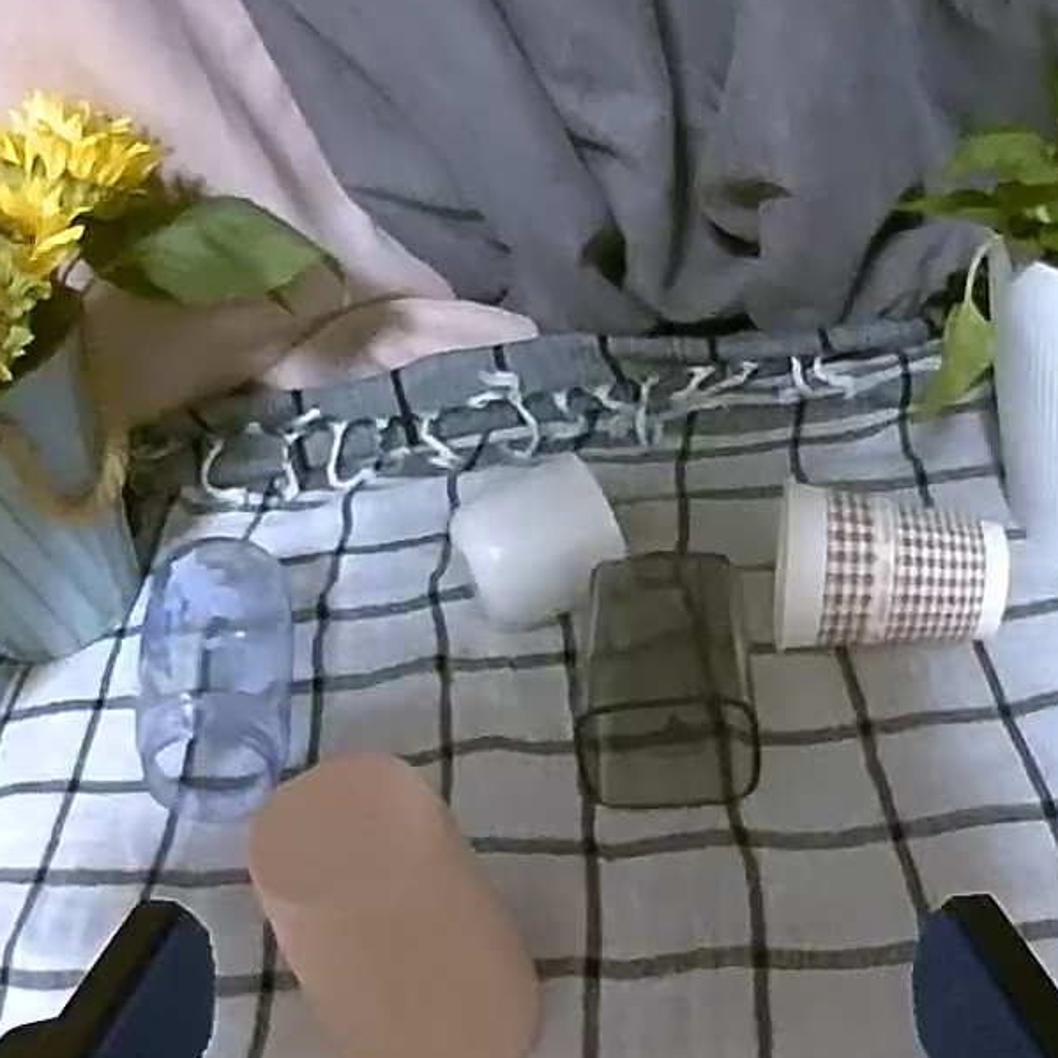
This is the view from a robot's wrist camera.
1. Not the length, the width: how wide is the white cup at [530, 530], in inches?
2.6 inches
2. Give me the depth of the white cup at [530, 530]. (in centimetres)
46.9 centimetres
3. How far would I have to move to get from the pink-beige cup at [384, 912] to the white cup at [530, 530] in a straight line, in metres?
0.226 metres
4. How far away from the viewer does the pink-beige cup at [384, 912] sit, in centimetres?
27.8 centimetres
